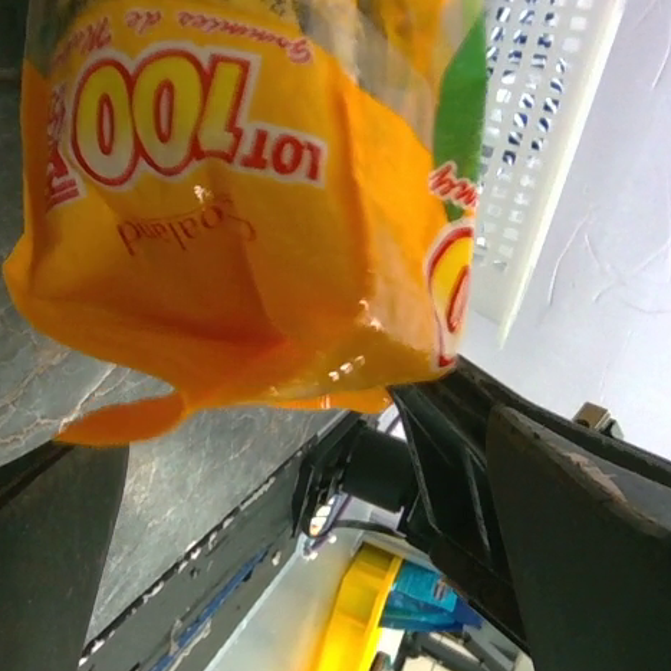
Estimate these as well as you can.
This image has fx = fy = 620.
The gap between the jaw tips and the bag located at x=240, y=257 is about 64 mm.
